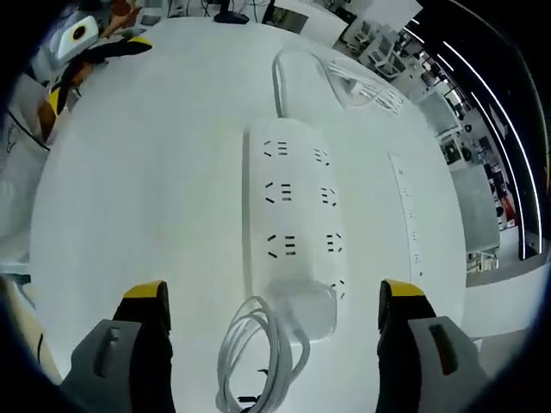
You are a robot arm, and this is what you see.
**For this photo, is the charger near (302, 313) or the desk near (146, 188) closer to the camera?**
charger

**Is the spot at pixel (220, 347) less than 10 inches out from the lens?**
yep

**How far away does the power strip near (294, 206) sit from the point where this was shot? (Unit: inches) Just the number.**
5.9

**Estimate how far from the lens the spot at pixel (359, 122) is. (Unit: inches) Just the number.**
11.1

**Estimate depth: the spot at pixel (309, 175). (Unit: inches) Just the number.**
6.4

**Quick one: depth of the spot at pixel (332, 257)? (Unit: inches) Just the number.**
5.8

